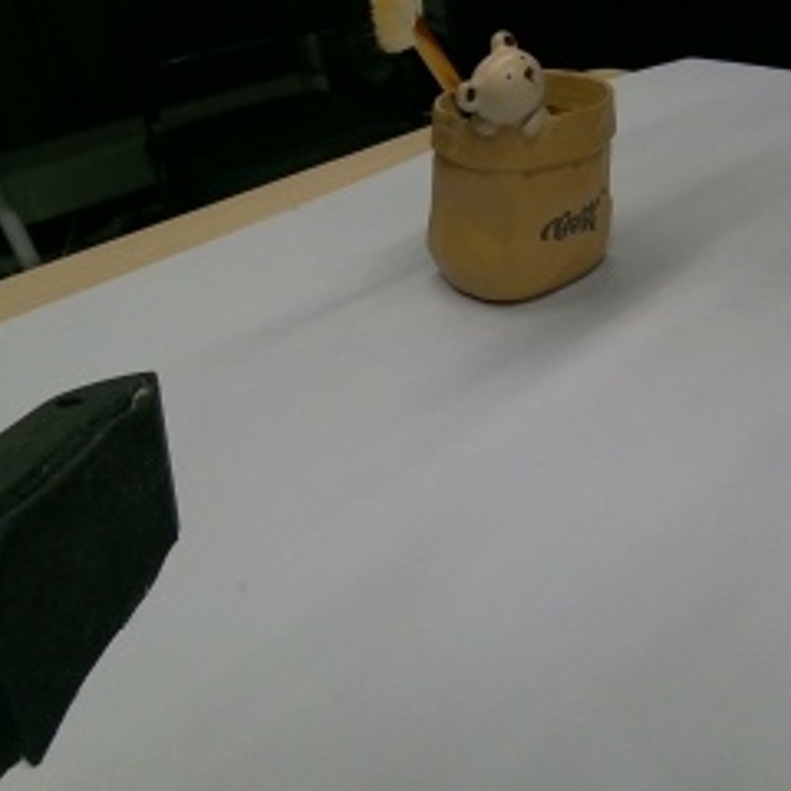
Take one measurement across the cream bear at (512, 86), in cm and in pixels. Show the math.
True size ≈ 3.0 cm
Edges: (474, 125), (535, 64)
Size in the image = √((535 - 474)² + (125 - 64)²) = 86 px
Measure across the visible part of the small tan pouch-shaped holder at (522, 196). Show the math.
True size ≈ 7.5 cm
Edges: (434, 183), (608, 188)
Size in the image = √((608 - 434)² + (188 - 183)²) = 174 px
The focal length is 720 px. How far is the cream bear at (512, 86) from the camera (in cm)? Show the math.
Depth = focal length × true size / size in the image = 720 × 3.0 / 86 = 25.1 cm
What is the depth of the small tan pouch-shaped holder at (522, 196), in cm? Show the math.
Depth = focal length × true size / size in the image = 720 × 7.5 / 174 = 31.0 cm
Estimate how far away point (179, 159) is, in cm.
113.8
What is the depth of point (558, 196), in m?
0.290
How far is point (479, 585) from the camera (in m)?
0.199
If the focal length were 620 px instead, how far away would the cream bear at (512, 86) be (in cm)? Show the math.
Depth = focal length × true size / size in the image = 620 × 3.0 / 86 = 21.6 cm
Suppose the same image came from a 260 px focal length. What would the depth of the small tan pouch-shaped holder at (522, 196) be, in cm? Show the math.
Depth = focal length × true size / size in the image = 260 × 7.5 / 174 = 11.2 cm
